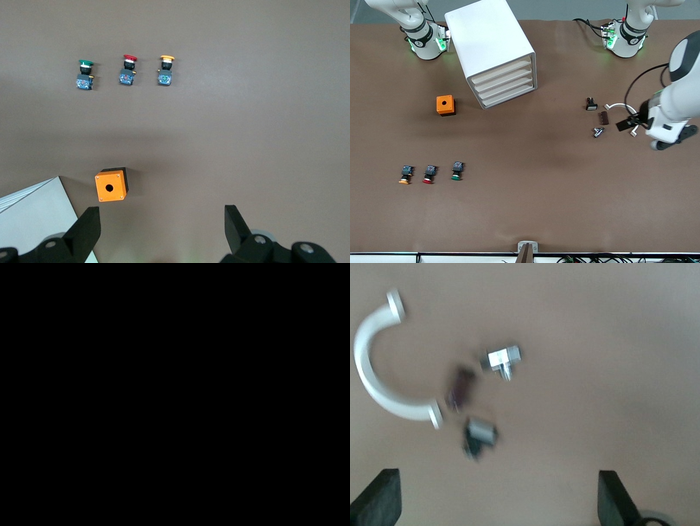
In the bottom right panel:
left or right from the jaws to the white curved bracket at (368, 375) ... Left.
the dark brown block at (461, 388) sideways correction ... 8 cm to the left.
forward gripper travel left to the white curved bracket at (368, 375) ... 33 cm.
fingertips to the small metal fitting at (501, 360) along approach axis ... 31 cm.
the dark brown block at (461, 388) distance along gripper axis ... 32 cm.
